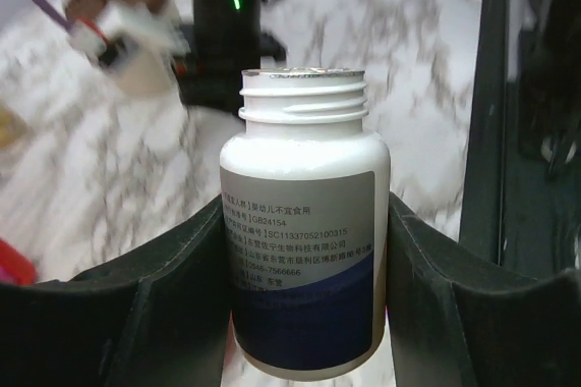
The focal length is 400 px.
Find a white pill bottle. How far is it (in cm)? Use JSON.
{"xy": [306, 172], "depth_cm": 9.6}
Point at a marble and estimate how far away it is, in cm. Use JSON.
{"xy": [109, 168], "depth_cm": 43.3}
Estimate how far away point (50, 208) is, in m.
0.410
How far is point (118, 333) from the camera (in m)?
0.061
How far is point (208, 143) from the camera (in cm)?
44.0
